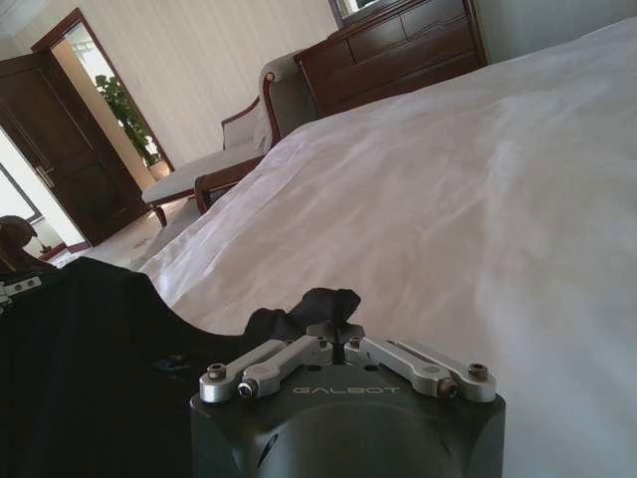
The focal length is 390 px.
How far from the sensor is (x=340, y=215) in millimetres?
545

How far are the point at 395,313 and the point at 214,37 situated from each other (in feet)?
11.84

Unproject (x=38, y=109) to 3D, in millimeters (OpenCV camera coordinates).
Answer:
(-2892, -1401, 4038)

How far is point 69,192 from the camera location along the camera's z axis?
4202mm

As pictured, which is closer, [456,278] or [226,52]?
[456,278]

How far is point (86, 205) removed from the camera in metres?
4.33

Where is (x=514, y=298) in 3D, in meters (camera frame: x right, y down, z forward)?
(0.146, 0.041, 0.284)

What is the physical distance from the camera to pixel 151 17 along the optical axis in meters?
3.41

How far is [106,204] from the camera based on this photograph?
177.68 inches

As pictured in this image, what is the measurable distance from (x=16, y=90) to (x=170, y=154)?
5.262 feet

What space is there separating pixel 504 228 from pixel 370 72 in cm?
243.5

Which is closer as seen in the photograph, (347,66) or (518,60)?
(518,60)

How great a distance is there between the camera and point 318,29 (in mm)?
2952

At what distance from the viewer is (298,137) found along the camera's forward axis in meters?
1.15

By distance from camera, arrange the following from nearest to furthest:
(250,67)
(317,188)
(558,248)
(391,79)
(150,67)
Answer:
(558,248), (317,188), (391,79), (250,67), (150,67)

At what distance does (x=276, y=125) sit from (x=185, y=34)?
1.48 metres

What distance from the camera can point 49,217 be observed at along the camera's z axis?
4353mm

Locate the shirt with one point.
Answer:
[91,359]
